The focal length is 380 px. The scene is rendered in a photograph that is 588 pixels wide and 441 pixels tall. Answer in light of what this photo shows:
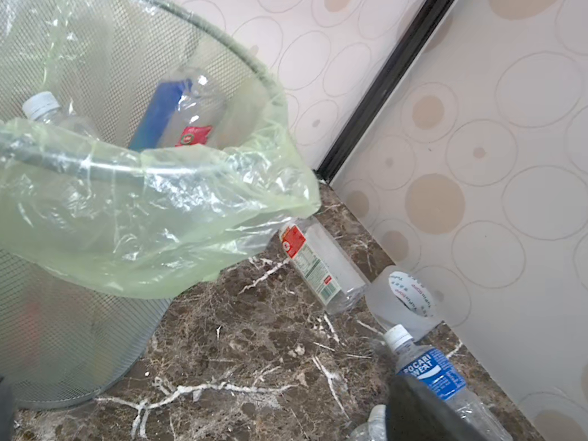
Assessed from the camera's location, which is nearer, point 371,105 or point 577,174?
point 577,174

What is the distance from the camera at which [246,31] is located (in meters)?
0.554

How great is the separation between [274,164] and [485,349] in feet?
2.230

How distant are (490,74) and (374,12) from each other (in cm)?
20.9

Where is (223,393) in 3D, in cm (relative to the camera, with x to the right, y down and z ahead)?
(-7.8, 17.1, 41.2)

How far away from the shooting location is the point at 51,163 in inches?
4.97

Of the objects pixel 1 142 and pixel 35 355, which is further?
pixel 35 355

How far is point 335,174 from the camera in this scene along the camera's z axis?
91.7 centimetres

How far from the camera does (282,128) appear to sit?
9.02 inches

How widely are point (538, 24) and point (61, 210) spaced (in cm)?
73.6

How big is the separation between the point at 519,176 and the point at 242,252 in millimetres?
625

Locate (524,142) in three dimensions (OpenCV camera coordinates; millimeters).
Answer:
(340, -118, 682)

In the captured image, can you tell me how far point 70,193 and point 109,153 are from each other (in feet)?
0.069

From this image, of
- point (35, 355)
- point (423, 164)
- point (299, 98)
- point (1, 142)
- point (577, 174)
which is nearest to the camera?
point (1, 142)

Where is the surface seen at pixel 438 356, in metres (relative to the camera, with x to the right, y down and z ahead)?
(0.163, 0.150, 0.533)

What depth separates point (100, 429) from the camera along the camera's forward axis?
32.4 centimetres

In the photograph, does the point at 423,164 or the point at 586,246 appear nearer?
the point at 586,246

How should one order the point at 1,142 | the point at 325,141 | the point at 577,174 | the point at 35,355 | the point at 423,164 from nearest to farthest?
the point at 1,142 < the point at 35,355 < the point at 577,174 < the point at 423,164 < the point at 325,141

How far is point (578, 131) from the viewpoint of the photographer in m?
0.639

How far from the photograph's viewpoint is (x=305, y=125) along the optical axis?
78.9 cm

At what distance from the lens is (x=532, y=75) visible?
26.16 inches

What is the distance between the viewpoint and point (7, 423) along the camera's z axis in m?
0.082

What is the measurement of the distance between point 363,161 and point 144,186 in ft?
2.512
